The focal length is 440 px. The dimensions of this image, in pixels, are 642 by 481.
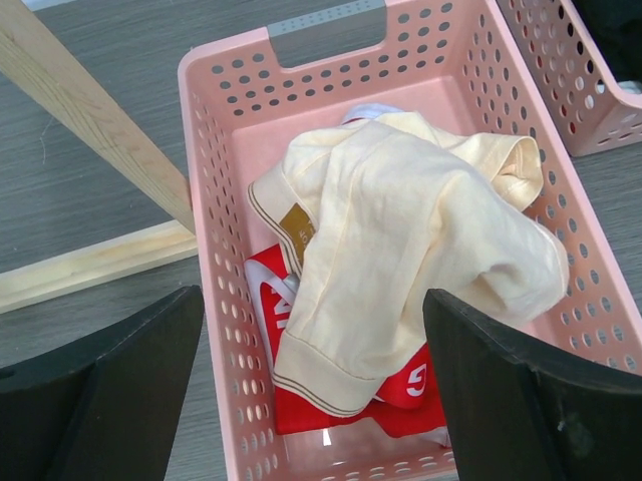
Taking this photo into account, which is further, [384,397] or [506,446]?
[384,397]

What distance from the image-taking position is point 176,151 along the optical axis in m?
0.369

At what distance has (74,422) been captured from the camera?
7.3 centimetres

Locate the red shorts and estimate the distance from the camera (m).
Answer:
(265, 291), 0.298 m

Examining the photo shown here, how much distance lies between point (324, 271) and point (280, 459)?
0.130 m

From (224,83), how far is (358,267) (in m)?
0.182

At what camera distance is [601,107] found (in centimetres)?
26.3

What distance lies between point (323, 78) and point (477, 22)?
4.45 inches

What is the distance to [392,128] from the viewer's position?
0.240 meters

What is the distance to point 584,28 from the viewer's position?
259 mm

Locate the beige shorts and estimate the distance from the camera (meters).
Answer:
(401,230), 0.205 meters

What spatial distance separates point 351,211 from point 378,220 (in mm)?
16

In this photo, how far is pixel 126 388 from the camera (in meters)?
0.092

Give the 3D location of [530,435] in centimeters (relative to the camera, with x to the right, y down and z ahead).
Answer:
(3.7, 3.4, 7.5)

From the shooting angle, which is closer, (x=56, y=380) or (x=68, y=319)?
(x=56, y=380)

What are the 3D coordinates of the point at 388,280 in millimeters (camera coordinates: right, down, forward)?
(32, 19, 206)

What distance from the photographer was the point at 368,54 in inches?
12.54

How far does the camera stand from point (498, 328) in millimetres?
105

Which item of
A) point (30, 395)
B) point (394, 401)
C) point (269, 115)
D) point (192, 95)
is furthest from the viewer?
point (269, 115)
